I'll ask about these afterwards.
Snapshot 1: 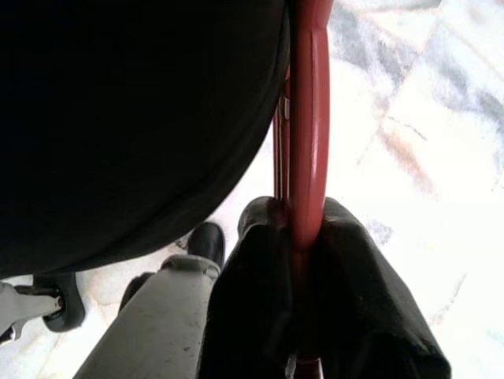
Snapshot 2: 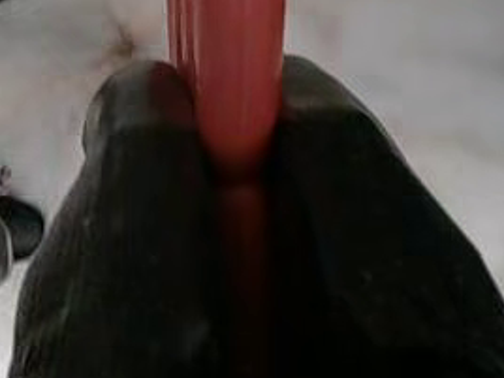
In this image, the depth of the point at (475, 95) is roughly 89.0 cm.
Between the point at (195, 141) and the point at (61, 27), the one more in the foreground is the point at (195, 141).
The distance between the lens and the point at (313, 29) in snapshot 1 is 6.1 cm.
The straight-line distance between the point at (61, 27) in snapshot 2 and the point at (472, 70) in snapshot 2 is 47.0 cm.
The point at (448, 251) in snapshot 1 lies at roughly 66.9 cm from the camera.
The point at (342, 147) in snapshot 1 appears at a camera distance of 66.2 cm.
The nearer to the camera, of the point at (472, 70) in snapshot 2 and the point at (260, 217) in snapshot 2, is the point at (260, 217) in snapshot 2.
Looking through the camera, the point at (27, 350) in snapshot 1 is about 61.8 cm away.
